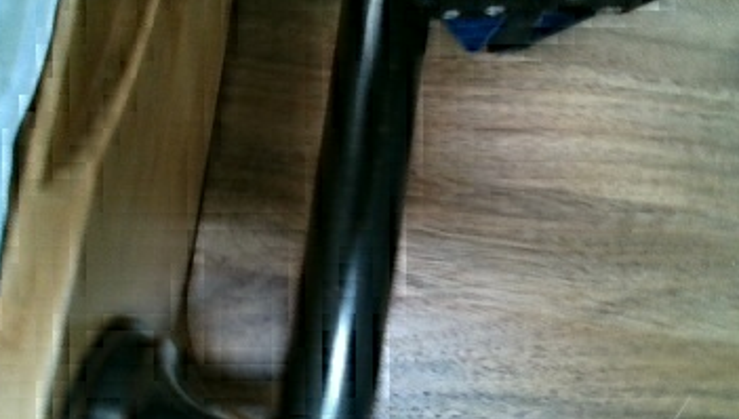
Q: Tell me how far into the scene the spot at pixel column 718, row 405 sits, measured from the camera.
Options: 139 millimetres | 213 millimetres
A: 213 millimetres
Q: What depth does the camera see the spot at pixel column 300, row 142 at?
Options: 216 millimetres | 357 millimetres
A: 216 millimetres
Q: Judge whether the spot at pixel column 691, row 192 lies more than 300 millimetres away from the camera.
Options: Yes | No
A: No
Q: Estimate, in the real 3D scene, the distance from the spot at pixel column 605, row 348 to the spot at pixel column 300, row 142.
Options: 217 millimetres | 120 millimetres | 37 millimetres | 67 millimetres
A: 120 millimetres
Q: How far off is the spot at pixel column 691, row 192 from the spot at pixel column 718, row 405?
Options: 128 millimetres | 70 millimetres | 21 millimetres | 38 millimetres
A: 70 millimetres
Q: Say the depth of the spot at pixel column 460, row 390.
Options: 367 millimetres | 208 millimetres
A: 208 millimetres
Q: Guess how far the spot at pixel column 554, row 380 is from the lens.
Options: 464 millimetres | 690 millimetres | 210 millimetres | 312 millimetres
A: 210 millimetres
